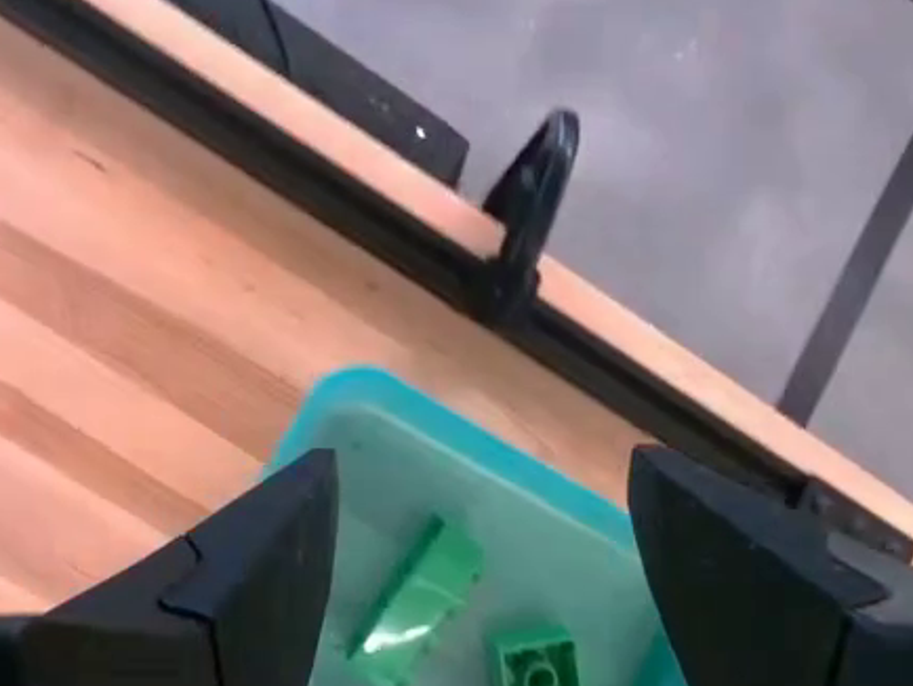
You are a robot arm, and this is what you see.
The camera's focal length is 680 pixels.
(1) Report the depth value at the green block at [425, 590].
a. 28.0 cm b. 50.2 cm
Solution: a.
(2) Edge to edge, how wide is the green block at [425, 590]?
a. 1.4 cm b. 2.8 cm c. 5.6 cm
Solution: b.
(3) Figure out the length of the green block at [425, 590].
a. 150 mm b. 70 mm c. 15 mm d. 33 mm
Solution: b.
